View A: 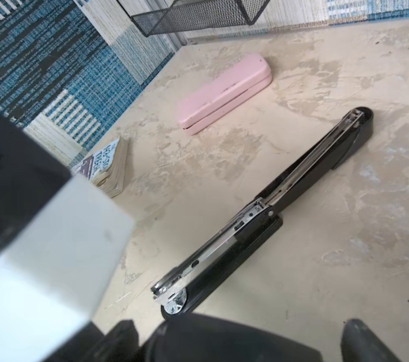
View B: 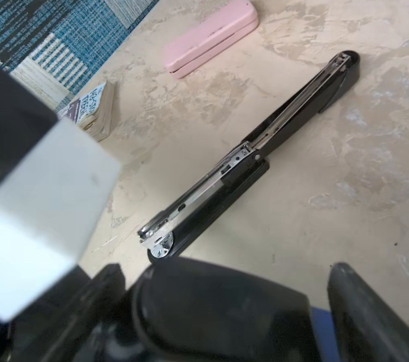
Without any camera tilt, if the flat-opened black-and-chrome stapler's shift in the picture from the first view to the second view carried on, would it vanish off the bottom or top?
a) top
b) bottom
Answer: a
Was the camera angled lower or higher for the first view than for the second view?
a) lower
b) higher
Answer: b
